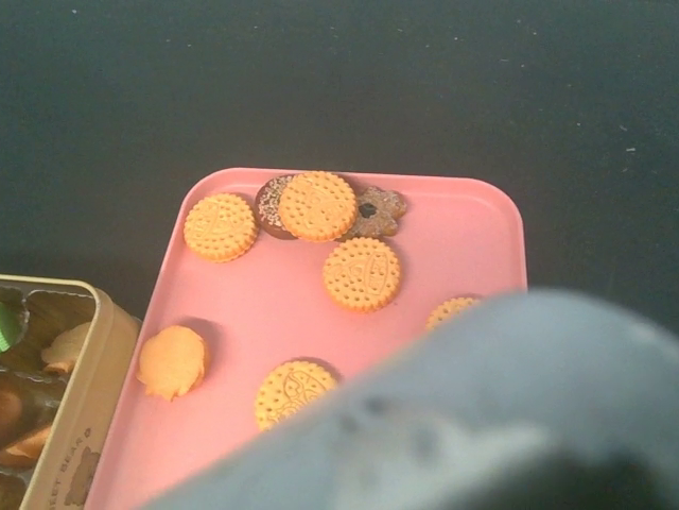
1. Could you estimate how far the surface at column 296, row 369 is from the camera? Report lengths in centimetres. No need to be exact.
Around 25 centimetres.
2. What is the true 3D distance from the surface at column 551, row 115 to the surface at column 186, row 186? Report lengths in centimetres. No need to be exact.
Estimated: 27 centimetres.
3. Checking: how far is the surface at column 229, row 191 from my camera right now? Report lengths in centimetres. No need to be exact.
Around 32 centimetres.
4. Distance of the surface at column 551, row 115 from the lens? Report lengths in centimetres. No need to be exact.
34 centimetres or so.
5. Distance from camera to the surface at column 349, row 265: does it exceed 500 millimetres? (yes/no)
no
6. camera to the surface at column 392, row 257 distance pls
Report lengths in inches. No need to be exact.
I'd say 11 inches.
